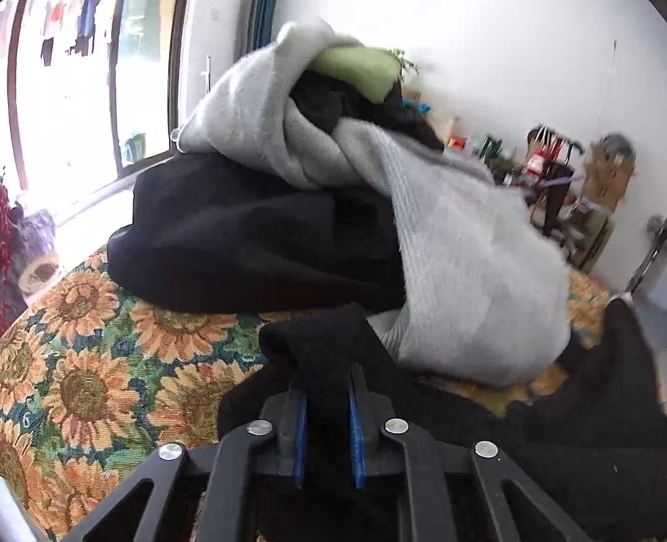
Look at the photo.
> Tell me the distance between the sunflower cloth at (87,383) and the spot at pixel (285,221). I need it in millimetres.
180 mm
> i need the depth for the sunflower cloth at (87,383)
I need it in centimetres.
12.6 cm
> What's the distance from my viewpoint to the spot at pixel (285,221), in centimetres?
20.5 cm
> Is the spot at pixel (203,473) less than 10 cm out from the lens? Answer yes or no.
yes
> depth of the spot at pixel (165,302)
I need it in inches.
7.5 in
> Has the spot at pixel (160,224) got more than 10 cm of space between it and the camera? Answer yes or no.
yes
